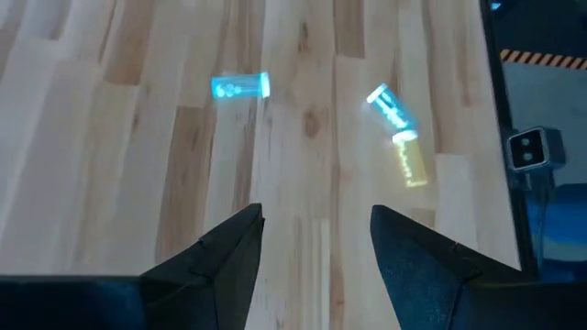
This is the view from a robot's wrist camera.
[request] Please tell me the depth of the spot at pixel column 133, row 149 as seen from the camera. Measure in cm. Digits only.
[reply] 31.1
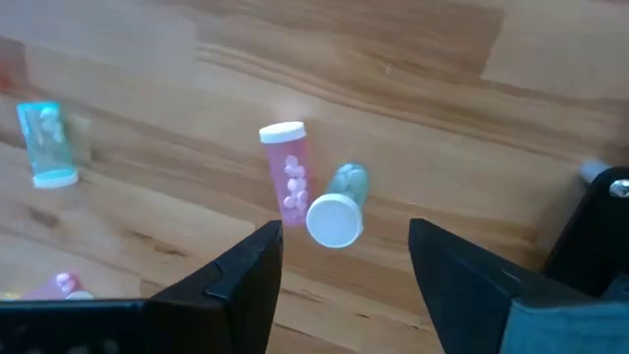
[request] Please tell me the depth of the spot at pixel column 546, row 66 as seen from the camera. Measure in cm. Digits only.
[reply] 16.3
